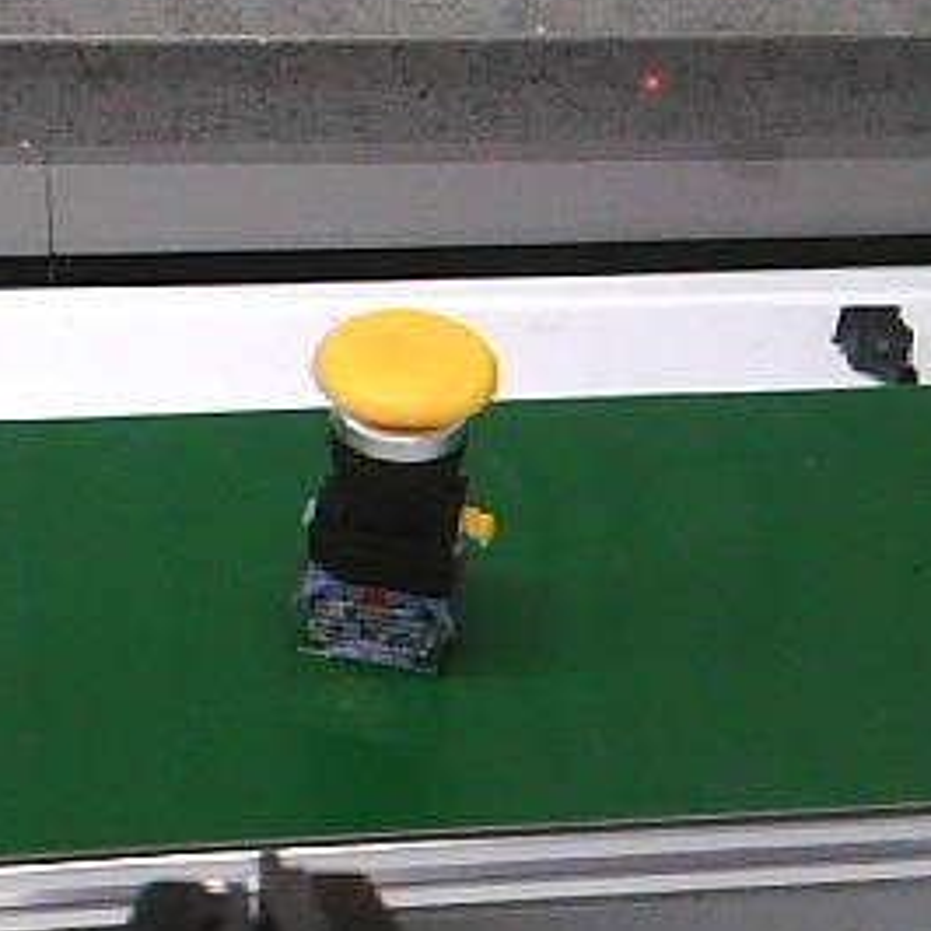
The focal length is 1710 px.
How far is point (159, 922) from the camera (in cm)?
11.0
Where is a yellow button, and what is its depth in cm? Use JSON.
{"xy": [418, 372], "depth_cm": 34.4}
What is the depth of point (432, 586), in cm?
36.9
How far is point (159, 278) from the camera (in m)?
0.641
